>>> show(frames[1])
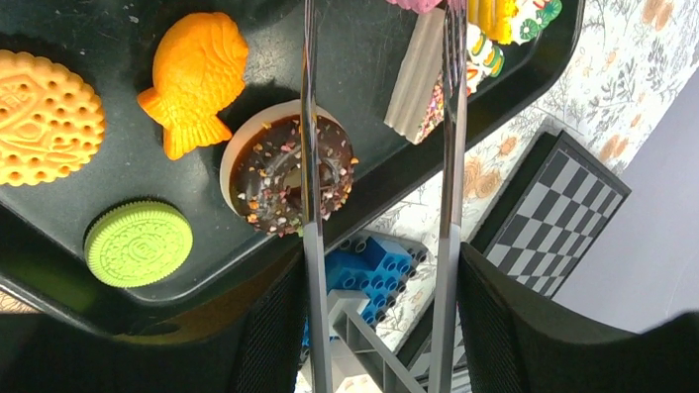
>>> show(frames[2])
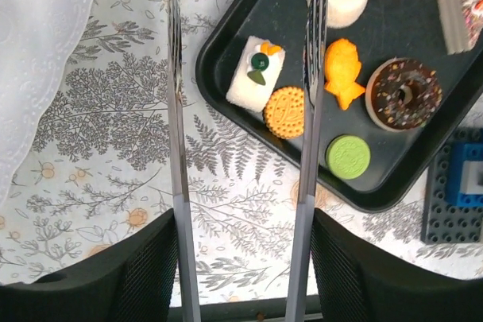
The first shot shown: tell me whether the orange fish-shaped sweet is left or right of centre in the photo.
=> left
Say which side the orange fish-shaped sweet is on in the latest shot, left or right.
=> right
